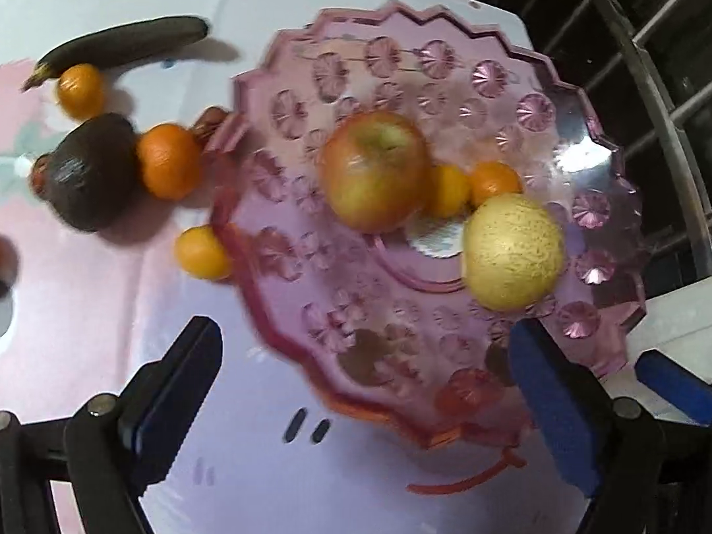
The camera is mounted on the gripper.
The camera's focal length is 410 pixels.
(1) In a mirror-image copy of this photo, is the apple to the right or left of the avocado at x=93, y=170?
Solution: left
(2) False or true: from the camera, it is false that the avocado is left of the apple?
Solution: false
